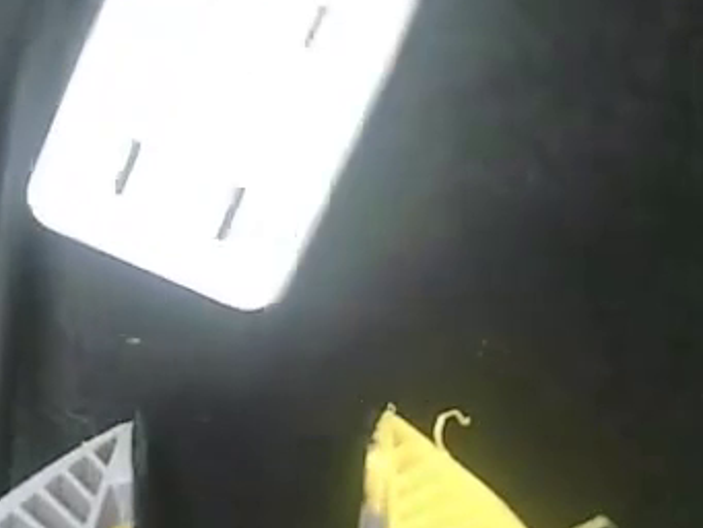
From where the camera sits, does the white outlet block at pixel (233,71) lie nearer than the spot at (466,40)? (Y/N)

Y

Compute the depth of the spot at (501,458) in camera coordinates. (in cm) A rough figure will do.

13 cm

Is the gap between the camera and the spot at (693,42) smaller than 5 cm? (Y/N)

N

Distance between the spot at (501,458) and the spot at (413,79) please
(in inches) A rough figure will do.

2 in

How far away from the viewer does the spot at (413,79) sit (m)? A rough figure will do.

0.13 m

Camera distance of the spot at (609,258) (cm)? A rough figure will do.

13 cm

